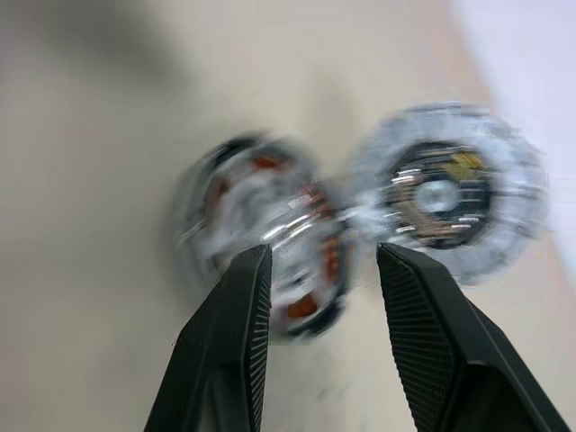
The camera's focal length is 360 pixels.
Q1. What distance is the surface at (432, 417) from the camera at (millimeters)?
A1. about 67 millimeters

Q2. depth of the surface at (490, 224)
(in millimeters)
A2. about 166 millimeters

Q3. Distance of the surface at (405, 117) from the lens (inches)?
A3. about 6.9 inches

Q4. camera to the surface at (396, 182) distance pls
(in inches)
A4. about 7.0 inches

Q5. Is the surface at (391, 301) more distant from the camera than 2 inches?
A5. yes

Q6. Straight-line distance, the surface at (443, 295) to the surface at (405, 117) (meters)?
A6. about 0.129 meters

